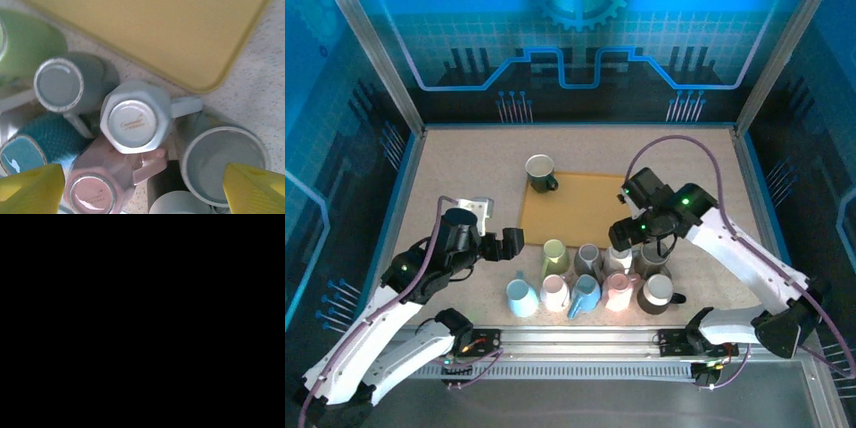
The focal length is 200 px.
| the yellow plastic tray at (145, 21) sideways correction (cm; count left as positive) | -0.4 |
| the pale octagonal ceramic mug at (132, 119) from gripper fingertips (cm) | 8.9 |
